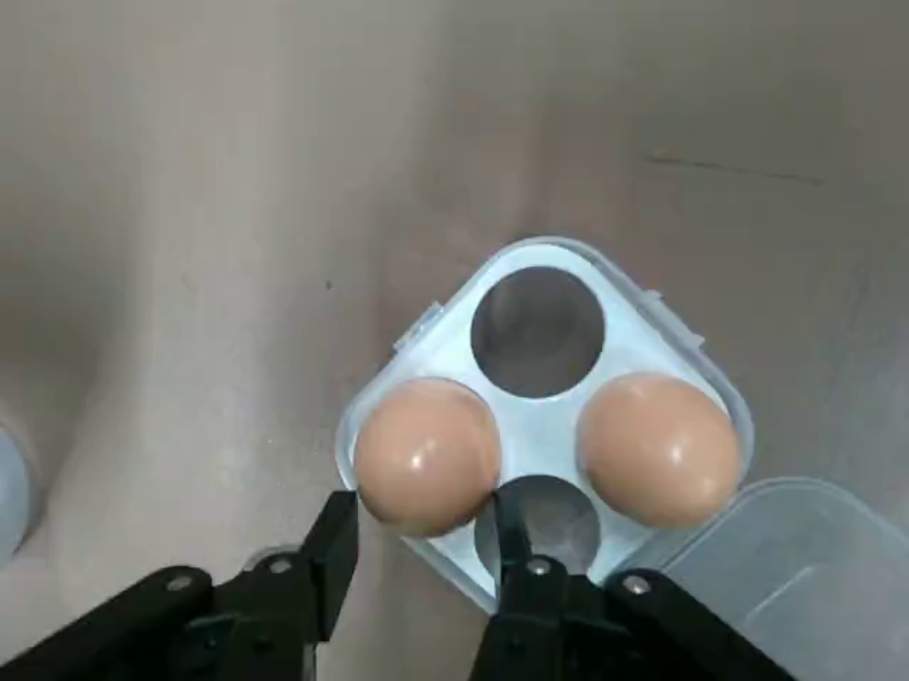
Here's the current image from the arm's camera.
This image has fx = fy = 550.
depth at the brown egg seen at (428, 461): 14.0 cm
depth at the small egg carton seen at (550, 322): 19.2 cm
side offset from the fingertips to the small egg carton seen at (550, 322): 4.0 cm to the right
pre-approach fingertip alignment for the brown egg seen at (428, 461): 0.1 cm to the right / 2.4 cm up
